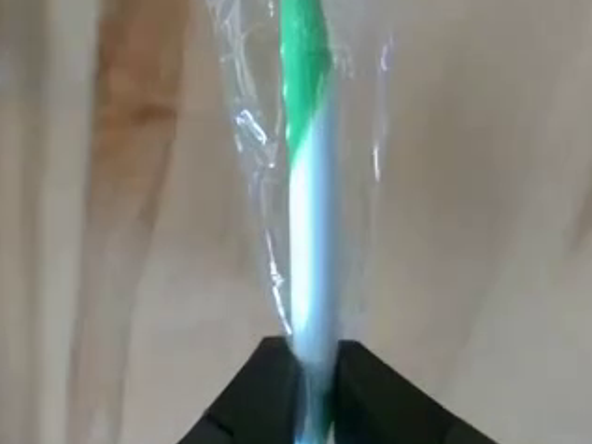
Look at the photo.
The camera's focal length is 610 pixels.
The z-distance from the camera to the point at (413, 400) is 8 centimetres.
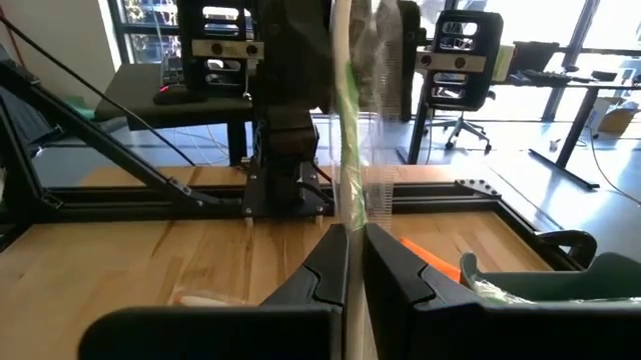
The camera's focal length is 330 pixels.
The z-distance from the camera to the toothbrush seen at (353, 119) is 11 centimetres.
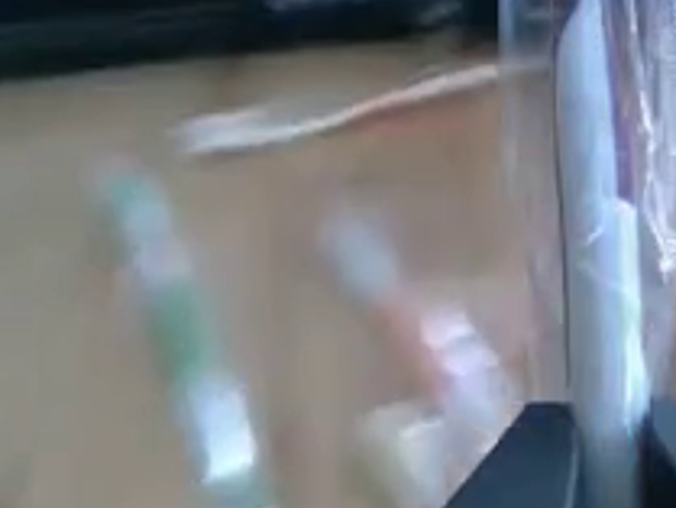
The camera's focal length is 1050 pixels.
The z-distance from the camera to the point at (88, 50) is 58 centimetres.
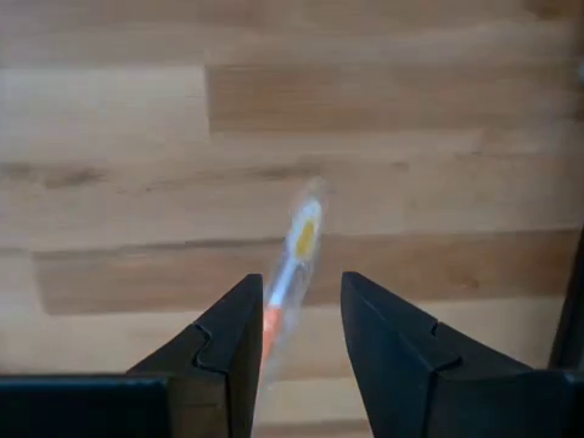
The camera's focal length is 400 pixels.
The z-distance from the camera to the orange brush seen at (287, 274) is 22 centimetres.
